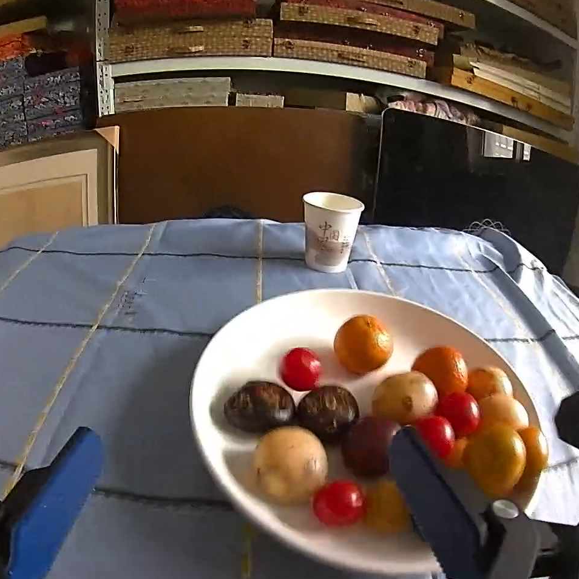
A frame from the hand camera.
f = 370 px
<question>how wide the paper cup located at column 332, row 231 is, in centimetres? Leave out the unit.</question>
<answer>6.1</answer>
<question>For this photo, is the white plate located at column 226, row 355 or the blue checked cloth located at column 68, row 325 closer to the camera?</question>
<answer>white plate</answer>
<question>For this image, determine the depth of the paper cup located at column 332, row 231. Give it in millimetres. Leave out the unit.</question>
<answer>409</answer>
